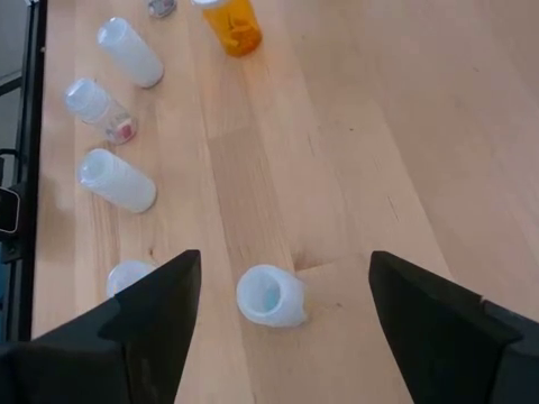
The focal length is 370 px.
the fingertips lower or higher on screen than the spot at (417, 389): higher
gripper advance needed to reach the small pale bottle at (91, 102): 21.5 centimeters
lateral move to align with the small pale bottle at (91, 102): left: 14.7 centimeters
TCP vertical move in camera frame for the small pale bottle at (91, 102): up
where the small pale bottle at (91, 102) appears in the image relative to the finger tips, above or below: above
